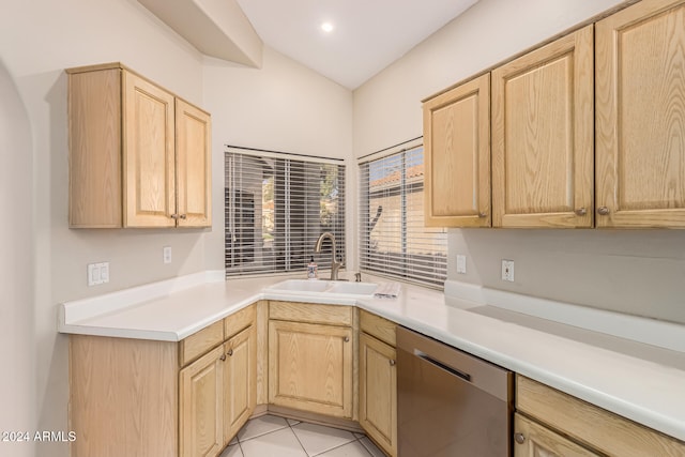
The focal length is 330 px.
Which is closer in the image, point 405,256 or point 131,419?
point 131,419

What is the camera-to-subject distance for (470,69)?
207cm

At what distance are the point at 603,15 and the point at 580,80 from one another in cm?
21

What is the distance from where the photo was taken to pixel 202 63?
2756 mm

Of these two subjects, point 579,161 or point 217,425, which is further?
point 217,425

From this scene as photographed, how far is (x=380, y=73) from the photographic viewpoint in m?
2.96

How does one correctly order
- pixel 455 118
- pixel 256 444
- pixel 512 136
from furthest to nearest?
1. pixel 256 444
2. pixel 455 118
3. pixel 512 136

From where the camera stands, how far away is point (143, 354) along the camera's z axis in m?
1.53

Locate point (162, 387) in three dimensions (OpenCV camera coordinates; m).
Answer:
(-0.83, 0.73, 1.52)

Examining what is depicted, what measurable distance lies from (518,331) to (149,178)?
6.52ft

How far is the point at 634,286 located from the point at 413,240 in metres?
1.47

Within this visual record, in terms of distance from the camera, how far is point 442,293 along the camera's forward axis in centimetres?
231

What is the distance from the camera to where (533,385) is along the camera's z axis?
112 centimetres

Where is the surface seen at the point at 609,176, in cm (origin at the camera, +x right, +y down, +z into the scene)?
(92, -18, 114)

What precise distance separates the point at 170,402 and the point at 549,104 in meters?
2.08

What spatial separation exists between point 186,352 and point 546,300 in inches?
69.2

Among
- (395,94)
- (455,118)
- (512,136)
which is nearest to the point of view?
(512,136)

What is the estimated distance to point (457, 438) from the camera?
4.51 ft

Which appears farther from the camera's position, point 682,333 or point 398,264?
point 398,264

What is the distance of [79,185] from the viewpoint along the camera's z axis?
1.65 metres

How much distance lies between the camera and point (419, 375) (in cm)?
159

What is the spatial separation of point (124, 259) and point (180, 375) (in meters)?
0.88

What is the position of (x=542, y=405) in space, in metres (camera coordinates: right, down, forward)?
(0.66, 0.58, 1.09)
